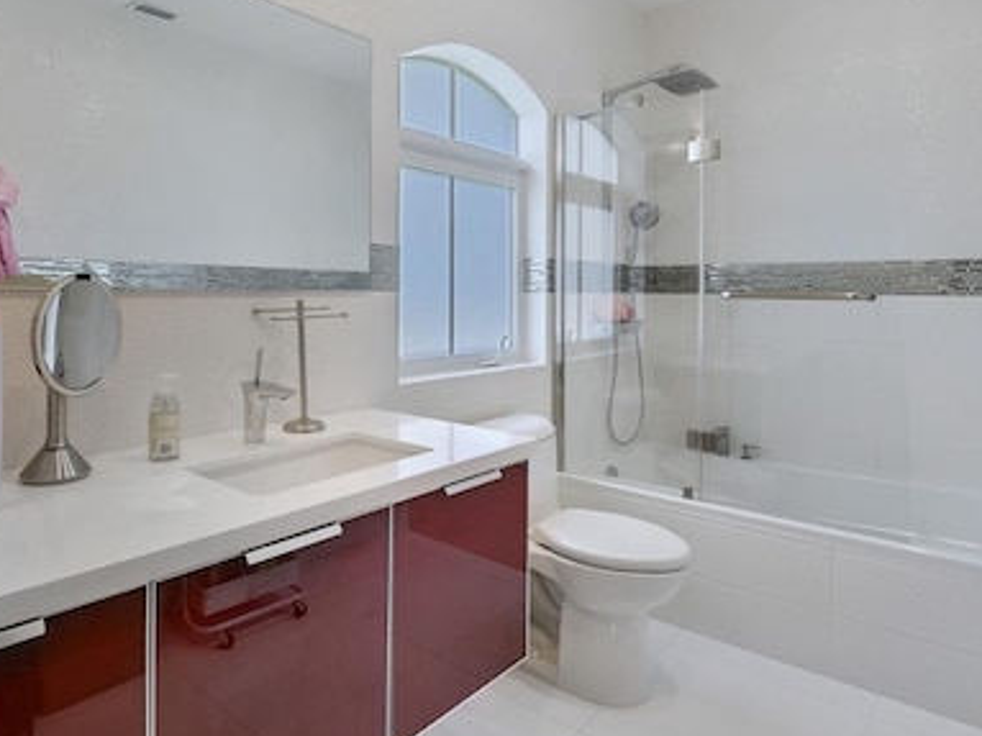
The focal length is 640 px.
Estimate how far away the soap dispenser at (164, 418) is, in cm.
139.6
